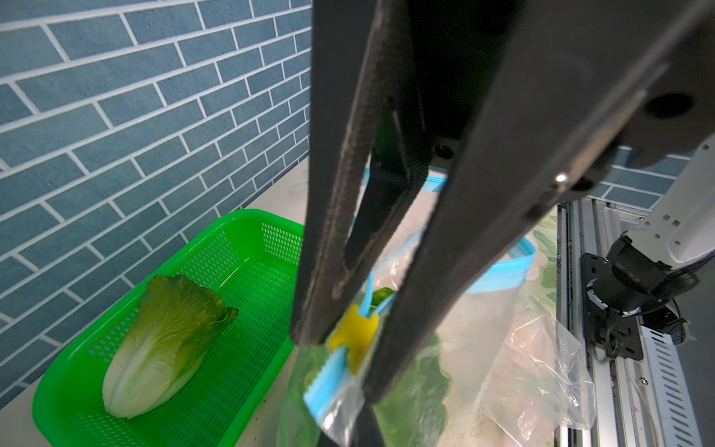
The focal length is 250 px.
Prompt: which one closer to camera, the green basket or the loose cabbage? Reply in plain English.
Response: Of the green basket and the loose cabbage, nearest the camera position is the loose cabbage.

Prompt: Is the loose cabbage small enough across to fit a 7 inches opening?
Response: yes

